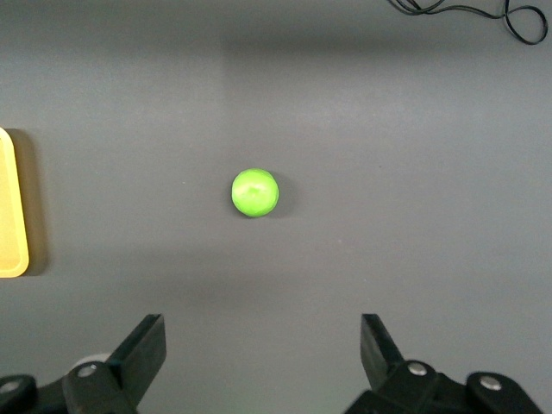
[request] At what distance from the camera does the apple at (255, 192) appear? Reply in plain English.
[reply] 51.4 cm or so.
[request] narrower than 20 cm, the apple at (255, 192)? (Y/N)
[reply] Y
